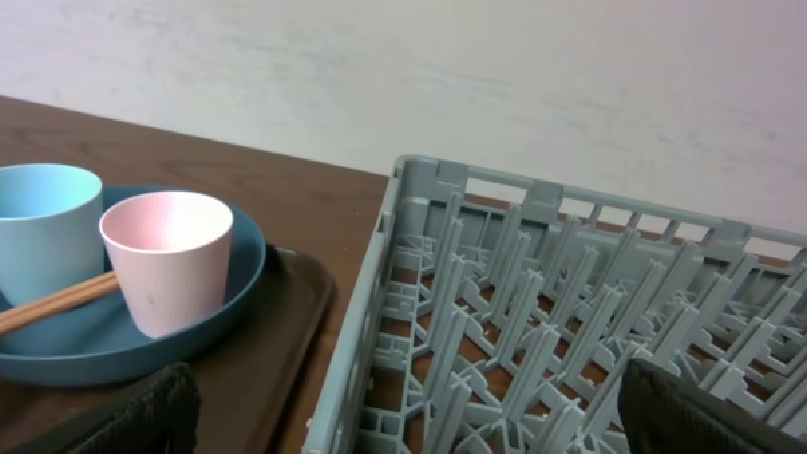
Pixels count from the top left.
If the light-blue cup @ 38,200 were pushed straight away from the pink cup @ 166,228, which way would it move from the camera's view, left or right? left
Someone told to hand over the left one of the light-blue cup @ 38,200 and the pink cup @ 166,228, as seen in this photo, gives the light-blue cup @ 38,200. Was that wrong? no
